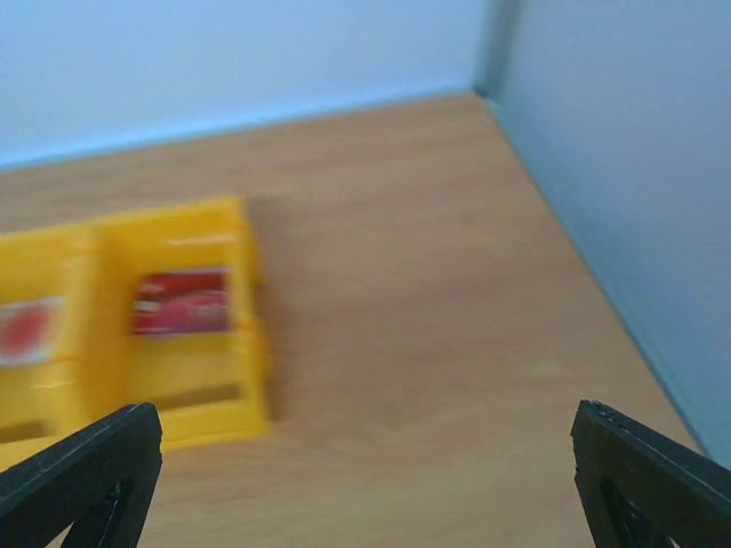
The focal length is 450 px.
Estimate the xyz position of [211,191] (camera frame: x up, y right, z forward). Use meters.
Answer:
(0.084, -0.158, 0.472)

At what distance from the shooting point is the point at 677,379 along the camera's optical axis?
0.34m

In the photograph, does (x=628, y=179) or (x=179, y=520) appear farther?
(x=628, y=179)

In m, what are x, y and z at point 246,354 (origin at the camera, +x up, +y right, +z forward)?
(-0.054, -0.075, 0.289)

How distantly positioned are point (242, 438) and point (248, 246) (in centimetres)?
14.5

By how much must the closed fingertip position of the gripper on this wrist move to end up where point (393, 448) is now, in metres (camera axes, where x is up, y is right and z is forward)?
(-0.090, 0.021, 0.217)

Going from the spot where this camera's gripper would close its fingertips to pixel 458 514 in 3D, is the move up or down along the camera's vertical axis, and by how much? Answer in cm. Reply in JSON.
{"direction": "down", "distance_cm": 12.3}

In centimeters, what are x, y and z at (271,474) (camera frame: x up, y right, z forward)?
(-14.0, -6.2, 30.6)

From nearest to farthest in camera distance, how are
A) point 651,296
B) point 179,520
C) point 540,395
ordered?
1. point 179,520
2. point 540,395
3. point 651,296

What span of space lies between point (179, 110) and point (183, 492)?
0.42 meters

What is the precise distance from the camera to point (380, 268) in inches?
15.86

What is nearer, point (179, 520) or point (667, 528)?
point (667, 528)

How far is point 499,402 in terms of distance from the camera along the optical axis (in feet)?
1.07

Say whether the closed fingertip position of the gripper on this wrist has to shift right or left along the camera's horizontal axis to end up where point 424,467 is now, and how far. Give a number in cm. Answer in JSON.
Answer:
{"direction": "right", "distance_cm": 4.2}

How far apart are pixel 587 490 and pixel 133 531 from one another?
0.09 meters

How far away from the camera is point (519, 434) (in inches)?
12.34

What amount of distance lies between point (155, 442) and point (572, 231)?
16.44 inches

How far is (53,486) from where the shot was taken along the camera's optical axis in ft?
0.21

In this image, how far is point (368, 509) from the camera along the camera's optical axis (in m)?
0.29

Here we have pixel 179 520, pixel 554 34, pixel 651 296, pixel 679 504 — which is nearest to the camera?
pixel 679 504

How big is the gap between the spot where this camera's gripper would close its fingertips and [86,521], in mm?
54

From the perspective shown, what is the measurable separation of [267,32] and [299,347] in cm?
34.6

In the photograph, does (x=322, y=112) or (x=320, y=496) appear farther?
(x=322, y=112)

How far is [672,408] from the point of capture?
319mm

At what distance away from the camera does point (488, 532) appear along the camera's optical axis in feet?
0.92

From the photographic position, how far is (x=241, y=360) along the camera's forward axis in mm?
288

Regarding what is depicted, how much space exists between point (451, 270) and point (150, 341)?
10.32 inches
